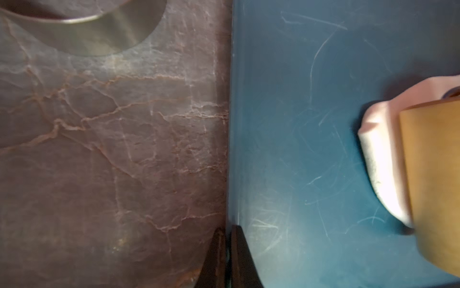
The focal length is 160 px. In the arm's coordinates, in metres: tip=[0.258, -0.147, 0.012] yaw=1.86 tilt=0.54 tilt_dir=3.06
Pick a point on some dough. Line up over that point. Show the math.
Dough: at (383, 161)
Spot straight below the gripper: (228, 233)
Error right in the picture ≈ 0.102 m
Error up in the picture ≈ 0.038 m
Picture right, in the arm's axes = (cos(yaw), sin(yaw)) = (cos(1.86), sin(1.86)) = (-0.285, 0.958)
Picture up, in the arm's axes = (-sin(yaw), cos(yaw)) = (-0.958, -0.285)
Move = error right · picture right + error up · picture up = 0.102 · (-0.285, 0.958) + 0.038 · (-0.958, -0.285) = (-0.065, 0.087) m
New position = tip + move = (0.258, -0.147) + (-0.065, 0.087) = (0.193, -0.060) m
Distance to move = √((-0.065)² + 0.087²) = 0.109 m
Lined up already (within 0.02 m)? 0.109 ≥ 0.02, so no
